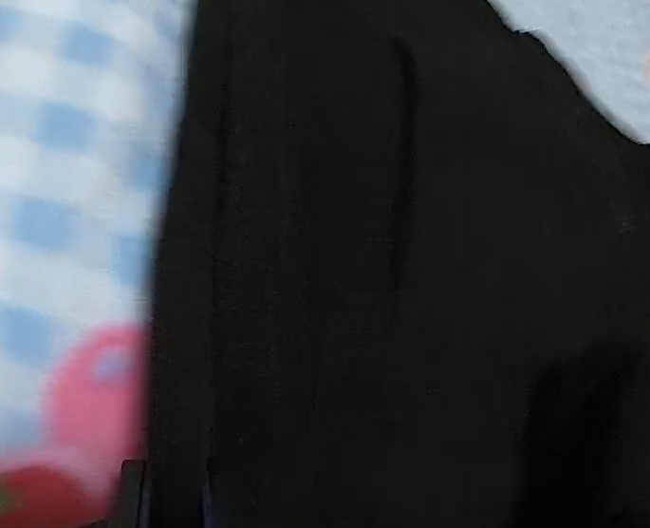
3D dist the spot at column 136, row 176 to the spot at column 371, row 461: 96mm.
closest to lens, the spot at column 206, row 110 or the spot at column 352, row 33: The spot at column 206, row 110.
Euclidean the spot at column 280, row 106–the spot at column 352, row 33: 70mm.
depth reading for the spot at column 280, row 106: 162mm.
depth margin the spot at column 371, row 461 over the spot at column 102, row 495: 40mm.
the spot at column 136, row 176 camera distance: 146mm.
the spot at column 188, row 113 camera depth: 150mm.
